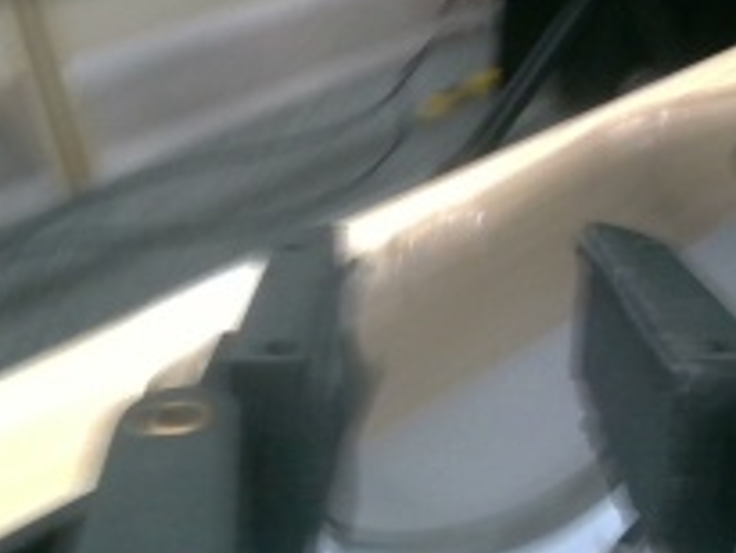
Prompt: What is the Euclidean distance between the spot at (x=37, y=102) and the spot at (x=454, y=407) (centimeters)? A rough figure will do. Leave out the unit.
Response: 123

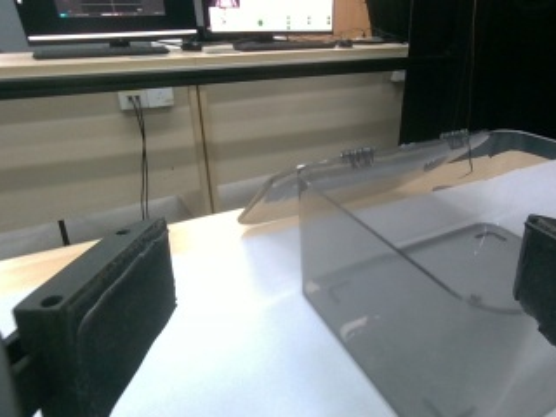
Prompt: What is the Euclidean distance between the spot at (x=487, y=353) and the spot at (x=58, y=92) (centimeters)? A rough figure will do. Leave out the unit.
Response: 99

